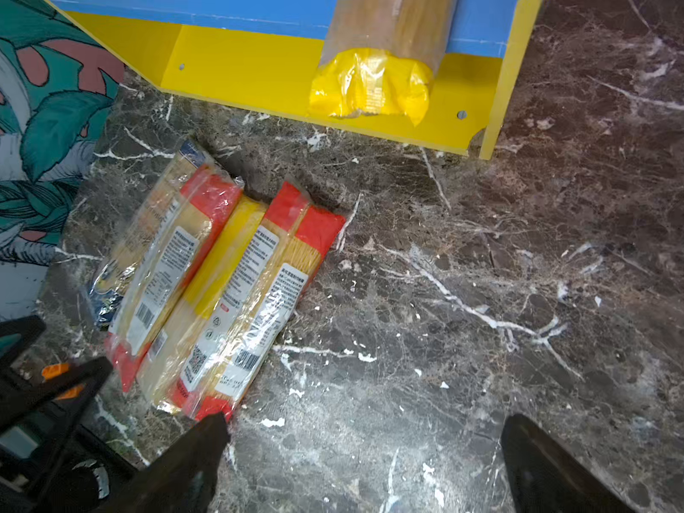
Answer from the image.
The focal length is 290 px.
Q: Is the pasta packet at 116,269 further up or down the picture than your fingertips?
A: Up
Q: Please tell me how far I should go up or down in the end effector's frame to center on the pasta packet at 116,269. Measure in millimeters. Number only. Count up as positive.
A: -94
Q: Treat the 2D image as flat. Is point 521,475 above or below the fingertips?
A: Below
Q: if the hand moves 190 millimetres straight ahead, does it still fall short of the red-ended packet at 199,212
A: Yep
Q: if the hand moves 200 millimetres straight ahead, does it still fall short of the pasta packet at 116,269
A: Yep
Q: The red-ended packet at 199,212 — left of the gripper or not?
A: Yep
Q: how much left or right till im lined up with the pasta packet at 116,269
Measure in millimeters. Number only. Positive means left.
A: 337
